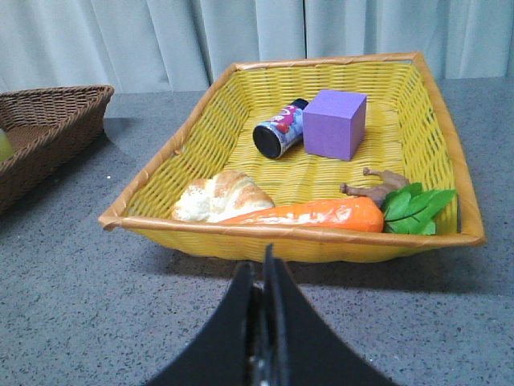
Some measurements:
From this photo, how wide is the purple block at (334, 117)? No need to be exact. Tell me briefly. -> I'd estimate 8 centimeters.
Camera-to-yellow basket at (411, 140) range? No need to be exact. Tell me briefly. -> Maybe 45 centimeters.
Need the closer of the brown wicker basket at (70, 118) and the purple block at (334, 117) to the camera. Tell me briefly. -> The purple block, I think.
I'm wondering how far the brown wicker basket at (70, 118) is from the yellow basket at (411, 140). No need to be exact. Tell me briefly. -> Around 44 centimeters, point to point.
